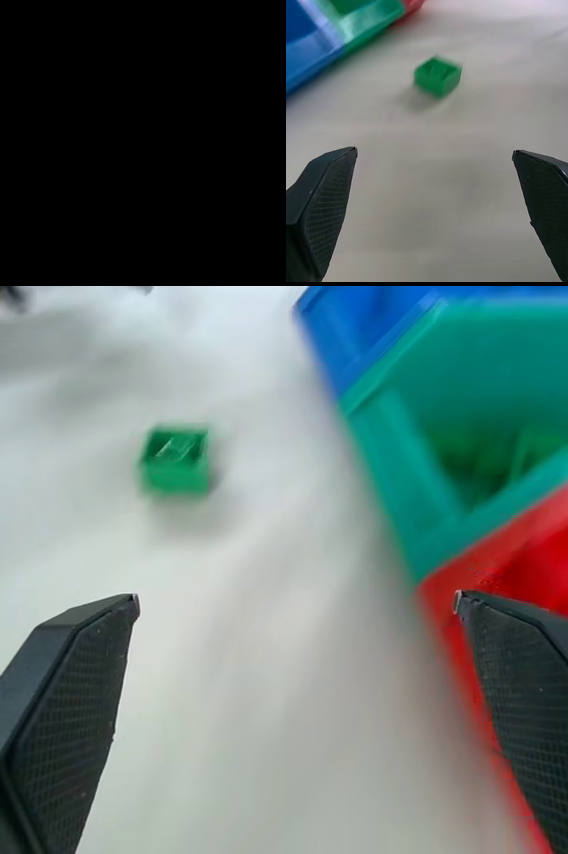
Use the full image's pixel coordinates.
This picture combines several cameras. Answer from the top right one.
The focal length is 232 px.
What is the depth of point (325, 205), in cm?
6.8
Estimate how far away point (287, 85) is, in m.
0.171
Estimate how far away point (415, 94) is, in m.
0.212
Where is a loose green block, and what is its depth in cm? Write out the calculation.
Location: (437, 75)
Edge pixels: (418, 66), (456, 85)
Apparent size = sqrt((456 - 418)**2 + (85 - 66)**2) = 42 px
Real size ~ 3.9 cm
Distance from the camera = focal length * real size / apparent size = 232 * 3.9 / 42 = 21.5 cm
